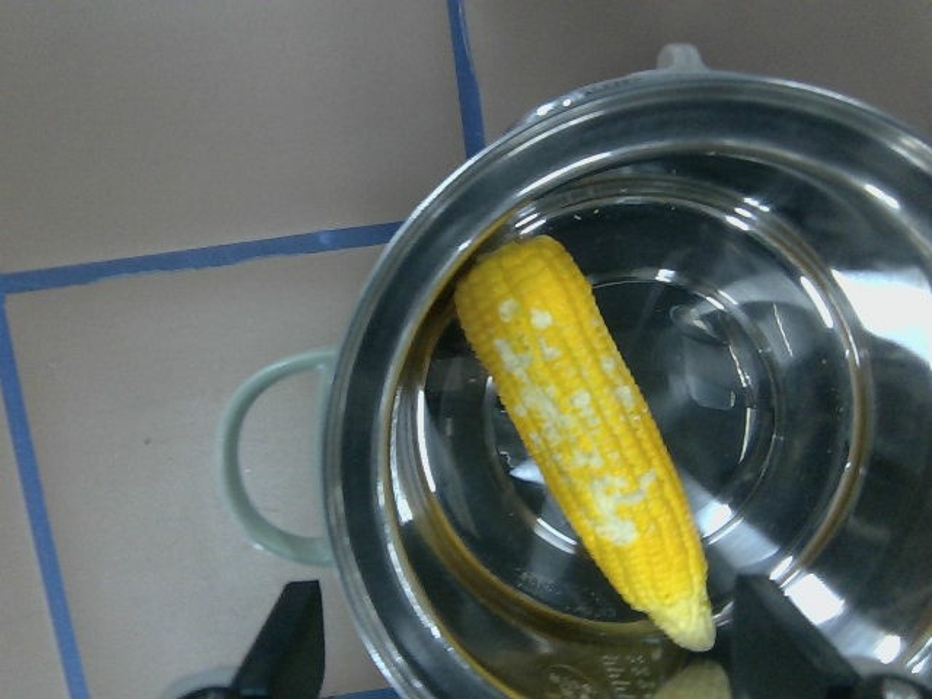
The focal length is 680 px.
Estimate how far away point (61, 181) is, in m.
0.33
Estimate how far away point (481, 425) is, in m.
0.30
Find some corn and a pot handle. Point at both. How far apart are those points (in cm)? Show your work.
Corn: pixel (532, 324), depth ≈ 23.9 cm
Pot handle: pixel (296, 546), depth ≈ 22.0 cm
Gap in the image plane ≈ 10.7 cm
Depth gap = 23.9 - 22.0 = 1.9 cm
Distance = sqrt(gap in the image plane^2 + depth gap^2) = sqrt(10.7^2 + 1.9^2) = 10.9 cm
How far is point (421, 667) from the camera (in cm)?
21.5
